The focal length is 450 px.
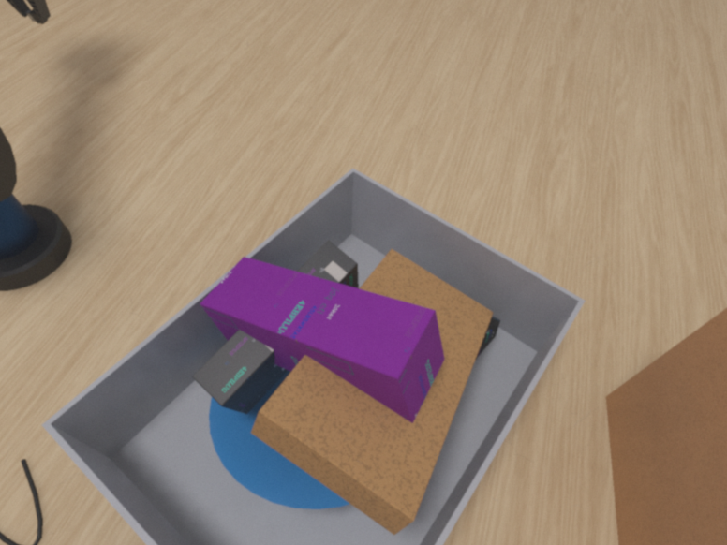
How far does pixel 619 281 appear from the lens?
0.619 metres

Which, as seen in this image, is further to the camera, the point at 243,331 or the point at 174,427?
the point at 174,427

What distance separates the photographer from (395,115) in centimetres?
81.4

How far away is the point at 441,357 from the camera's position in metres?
0.379

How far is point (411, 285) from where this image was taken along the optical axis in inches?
18.39

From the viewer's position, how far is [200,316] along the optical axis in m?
0.451

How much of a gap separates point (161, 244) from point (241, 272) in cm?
26.0

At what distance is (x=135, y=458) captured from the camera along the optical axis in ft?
1.505

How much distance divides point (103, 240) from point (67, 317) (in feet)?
0.405

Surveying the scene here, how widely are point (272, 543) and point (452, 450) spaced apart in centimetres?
20.0

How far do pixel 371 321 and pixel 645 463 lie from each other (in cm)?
30.3

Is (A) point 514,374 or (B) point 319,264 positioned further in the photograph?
(A) point 514,374

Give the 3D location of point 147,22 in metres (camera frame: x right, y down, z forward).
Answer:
(-0.462, -0.537, 0.968)

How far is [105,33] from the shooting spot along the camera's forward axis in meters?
0.934

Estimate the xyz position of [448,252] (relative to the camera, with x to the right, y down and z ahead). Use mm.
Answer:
(101, -24, 534)

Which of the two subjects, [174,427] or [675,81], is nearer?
[174,427]

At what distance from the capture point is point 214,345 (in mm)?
502

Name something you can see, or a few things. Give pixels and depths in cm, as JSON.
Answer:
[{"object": "box", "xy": [333, 330], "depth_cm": 34.9}]
